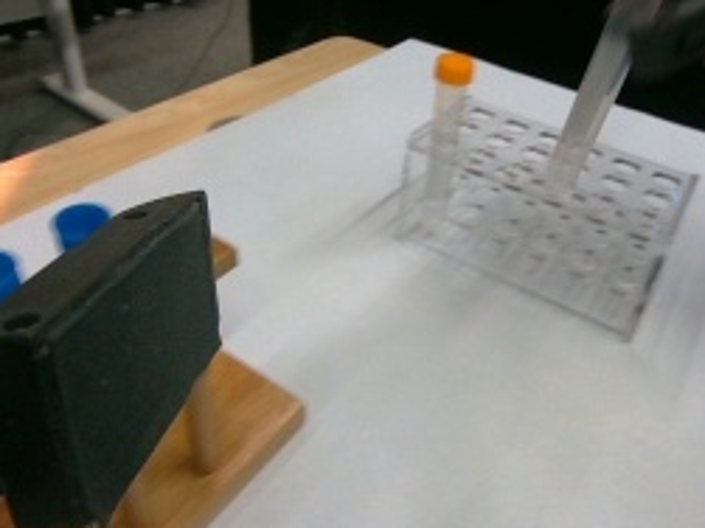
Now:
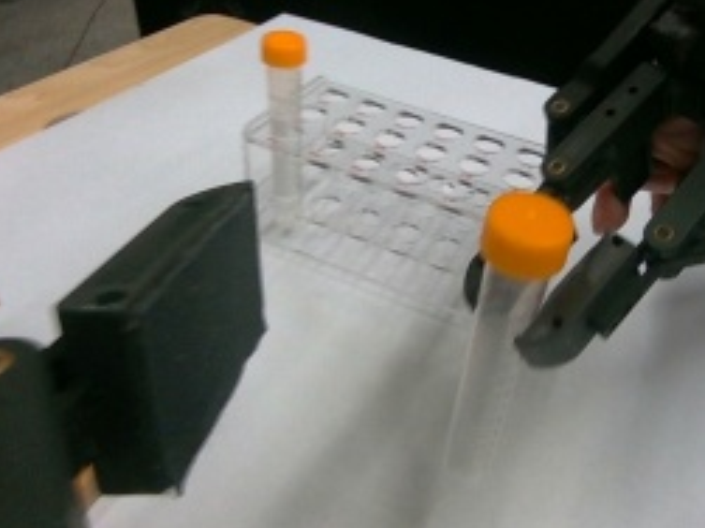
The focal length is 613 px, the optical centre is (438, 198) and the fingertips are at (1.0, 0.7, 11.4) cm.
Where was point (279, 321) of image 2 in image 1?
[426, 312]
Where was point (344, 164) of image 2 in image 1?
[495, 174]
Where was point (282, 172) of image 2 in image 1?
[434, 178]
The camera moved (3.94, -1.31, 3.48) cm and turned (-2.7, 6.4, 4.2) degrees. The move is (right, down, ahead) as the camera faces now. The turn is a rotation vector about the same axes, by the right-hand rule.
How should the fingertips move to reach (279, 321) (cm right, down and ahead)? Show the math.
Match in image 1: (426, 312)
Lens distortion: small
With the camera's turn undone = (426, 312) rotated by (2.7, -6.4, -4.2) degrees = (365, 286)
Disparity in x = 365 − 279 = 86 px
Pixels from centre = 365 − 438 = -73 px
Depth = (focal length × move right − pixels from centre × move ahead) ÷ disparity = (613 × 3.94 − (-73) × 3.48) ÷ 86 = (2415.22 − (-254.04)) ÷ 86 = 2669.26 ÷ 86 = 31.0 cm
Right of the camera = (x − centre x) × depth ÷ focal length = (279 − 438) × 31.0 ÷ 613 = -8.0 cm
Down from the camera = (y − centre y) × depth ÷ focal length = (321 − 198) × 31.0 ÷ 613 = 6.2 cm
From the fingertips = (right, down, depth) − fingertips = (-8.0, 6.2, 31.0) − (1.0, 0.7, 11.4) = (-9.0, 5.5, 19.6) cm
If I closed now, would that point be between the fingertips? no
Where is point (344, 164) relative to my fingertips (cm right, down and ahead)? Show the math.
Match in image 1: (495, 174)
Lens distortion: small
With the camera's turn undone = (495, 174) rotated by (2.7, -6.4, -4.2) degrees = (424, 144)
Disparity in x = 424 − 344 = 80 px
Pixels from centre = 424 − 438 = -14 px
Depth = (focal length × move right − pixels from centre × move ahead) ÷ disparity = (613 × 3.94 − (-14) × 3.48) ÷ 80 = (2415.22 − (-48.72)) ÷ 80 = 2463.94 ÷ 80 = 30.8 cm
Right of the camera = (x − centre x) × depth ÷ focal length = (344 − 438) × 30.8 ÷ 613 = -4.7 cm
Down from the camera = (y − centre y) × depth ÷ focal length = (164 − 198) × 30.8 ÷ 613 = -1.7 cm
From the fingertips = (right, down, depth) − fingertips = (-4.7, -1.7, 30.8) − (1.0, 0.7, 11.4) = (-5.7, -2.4, 19.4) cm
If I closed now, would that point be between the fingertips? no
